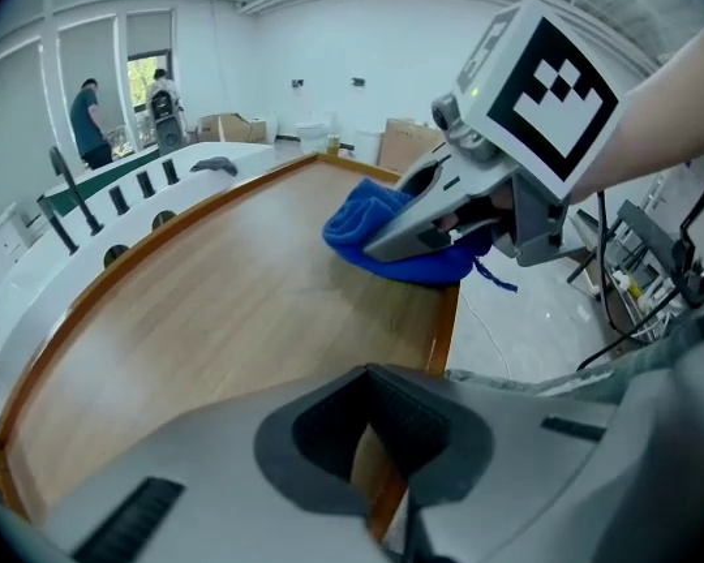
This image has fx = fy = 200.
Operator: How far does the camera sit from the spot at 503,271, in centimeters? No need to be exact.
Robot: 128 centimeters
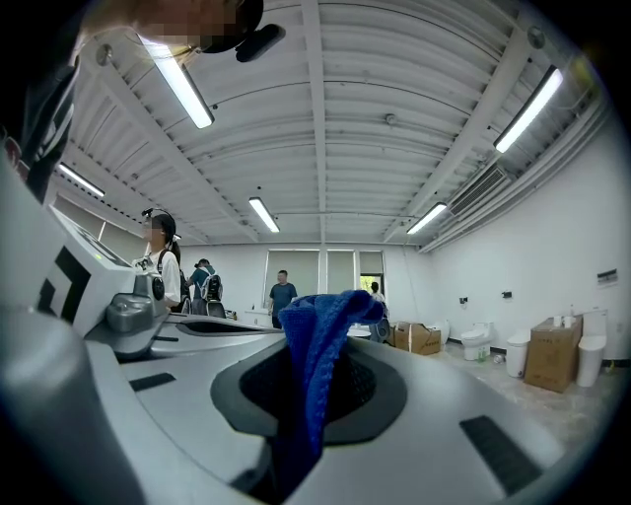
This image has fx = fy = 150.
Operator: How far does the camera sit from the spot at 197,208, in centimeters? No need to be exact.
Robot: 273 centimeters
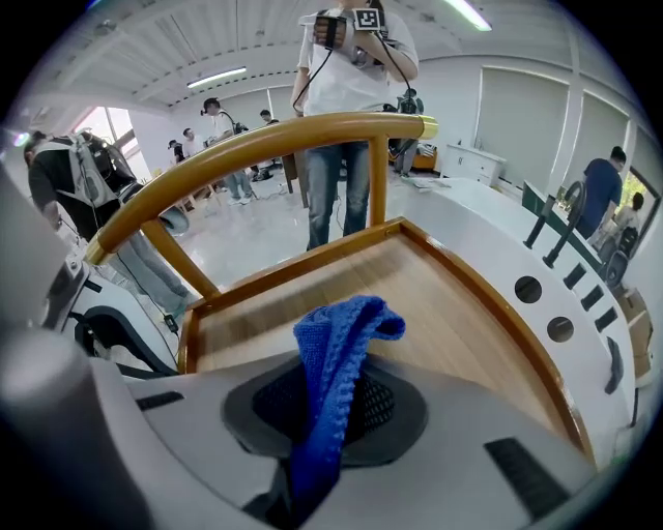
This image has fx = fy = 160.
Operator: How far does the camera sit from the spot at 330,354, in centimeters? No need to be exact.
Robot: 7 centimeters
